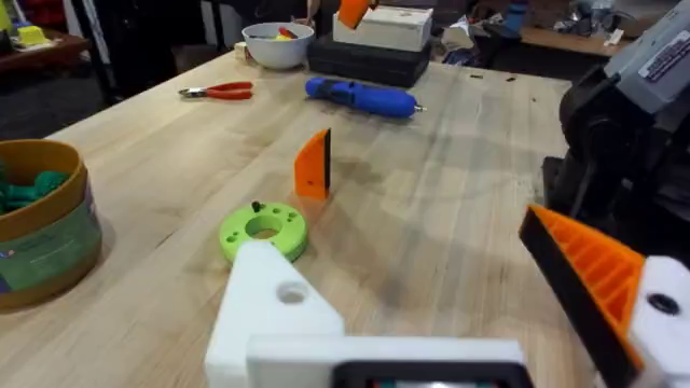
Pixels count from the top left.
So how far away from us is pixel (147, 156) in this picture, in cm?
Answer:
The camera is 54.9 centimetres from pixel (147, 156).
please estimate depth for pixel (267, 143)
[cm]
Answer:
Roughly 58.6 centimetres.
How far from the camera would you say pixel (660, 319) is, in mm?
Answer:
The camera is 139 millimetres from pixel (660, 319).
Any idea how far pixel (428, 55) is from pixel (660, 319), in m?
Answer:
My estimate is 0.798 metres.
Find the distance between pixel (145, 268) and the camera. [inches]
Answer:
Roughly 14.9 inches.
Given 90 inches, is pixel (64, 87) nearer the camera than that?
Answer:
No
